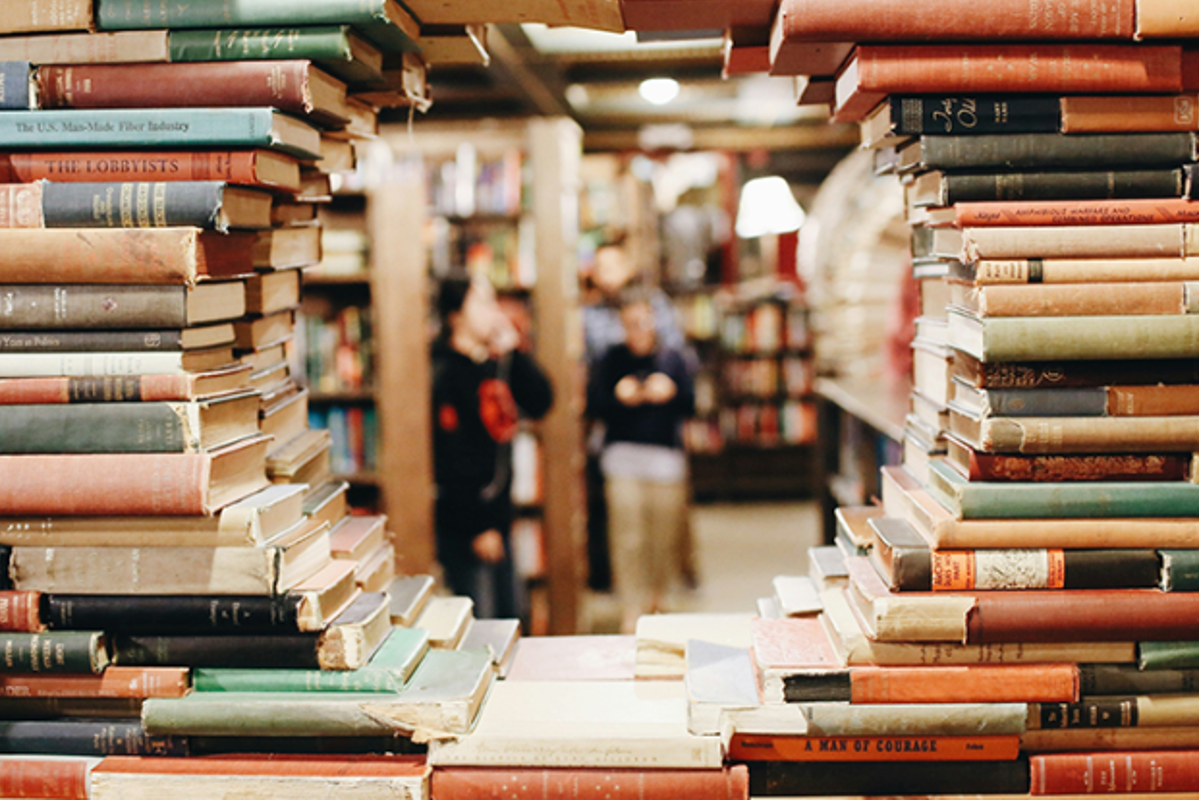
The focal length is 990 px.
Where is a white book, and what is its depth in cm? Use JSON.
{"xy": [582, 727], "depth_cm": 64.1}
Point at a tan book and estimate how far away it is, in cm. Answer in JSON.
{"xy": [172, 569], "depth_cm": 62.9}
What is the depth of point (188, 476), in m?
0.60
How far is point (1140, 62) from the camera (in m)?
0.62
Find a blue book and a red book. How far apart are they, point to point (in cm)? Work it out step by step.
Blue book: pixel (143, 130), depth: about 62.6 cm
Red book: pixel (956, 12), depth: about 60.4 cm
Offset in the image plane: about 50.9 cm
Depth offset = 62.6 - 60.4 = 2.2 cm
Straight-line distance = sqrt(offset in the image plane^2 + depth offset^2) = sqrt(50.9^2 + 2.2^2) = 50.9 cm
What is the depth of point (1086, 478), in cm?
62.8
